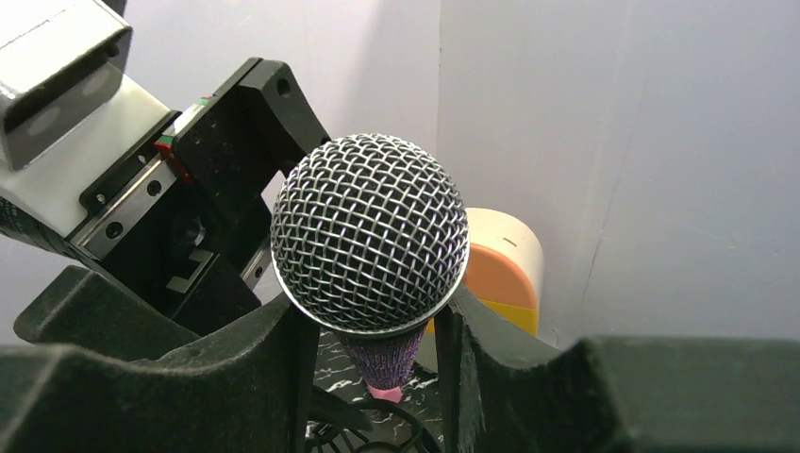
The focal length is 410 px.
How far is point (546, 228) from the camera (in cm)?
72.7
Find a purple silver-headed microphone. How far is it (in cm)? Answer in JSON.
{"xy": [371, 231], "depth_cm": 8.9}
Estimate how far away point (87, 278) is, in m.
0.114
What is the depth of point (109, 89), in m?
0.134
